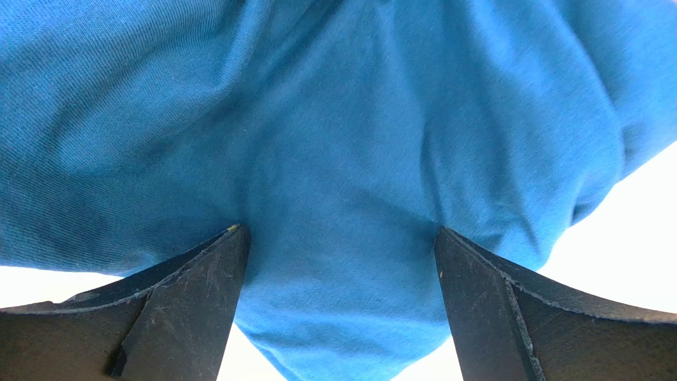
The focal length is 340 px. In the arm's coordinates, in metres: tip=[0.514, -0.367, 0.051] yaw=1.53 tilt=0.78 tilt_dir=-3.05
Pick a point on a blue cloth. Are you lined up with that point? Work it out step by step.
Blue cloth: pixel (342, 119)
Going straight down, the gripper lands at: (341, 237)
Offset right in the picture ≈ 0.002 m
Offset up in the picture ≈ 0.049 m
Picture right, in the arm's axes = (cos(yaw), sin(yaw)) = (cos(1.53), sin(1.53)) = (0.041, 0.999)
Picture up, in the arm's axes = (-sin(yaw), cos(yaw)) = (-0.999, 0.041)
Move = offset right * picture right + offset up * picture up = 0.002 * (0.041, 0.999) + 0.049 * (-0.999, 0.041) = (-0.049, 0.004) m
Goal = tip + move = (0.514, -0.367) + (-0.049, 0.004) = (0.465, -0.363) m
Length of the move = sqrt((-0.049)^2 + 0.004^2) = 0.049 m
Lined up (within 0.02 m)? 0.049 >= 0.02, so no
